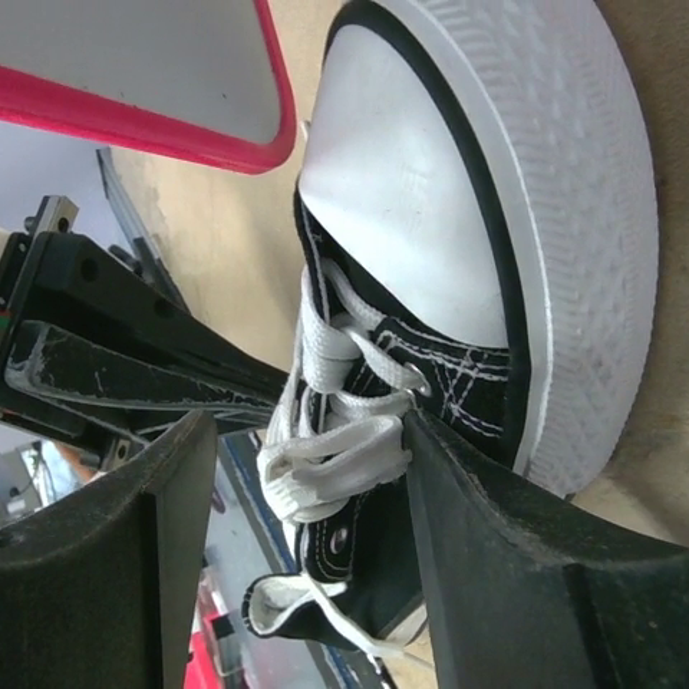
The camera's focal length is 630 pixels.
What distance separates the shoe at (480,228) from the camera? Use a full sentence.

The z-distance from the camera to the shoe is 9.4 centimetres.

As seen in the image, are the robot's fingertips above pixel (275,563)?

Yes.

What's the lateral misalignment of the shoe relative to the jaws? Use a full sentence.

Laterally, the shoe lies away from the gripper tips by 2.6 centimetres to the right.

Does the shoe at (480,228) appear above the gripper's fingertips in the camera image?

Yes.

